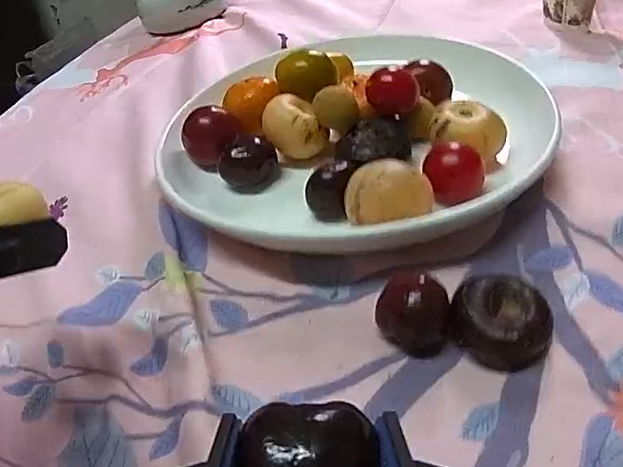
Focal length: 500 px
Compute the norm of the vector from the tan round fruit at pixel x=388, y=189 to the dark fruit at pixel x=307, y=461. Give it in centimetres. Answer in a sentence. In the real scene, the tan round fruit at pixel x=388, y=189 and the dark fruit at pixel x=307, y=461 are separated by 14.6 centimetres, point to point.
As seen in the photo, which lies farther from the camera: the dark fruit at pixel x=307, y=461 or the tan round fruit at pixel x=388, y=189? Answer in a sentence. Of the dark fruit at pixel x=307, y=461 and the tan round fruit at pixel x=388, y=189, the one with the larger depth is the tan round fruit.
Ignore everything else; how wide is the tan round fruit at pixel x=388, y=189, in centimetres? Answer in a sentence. Edge to edge, the tan round fruit at pixel x=388, y=189 spans 4.1 centimetres.
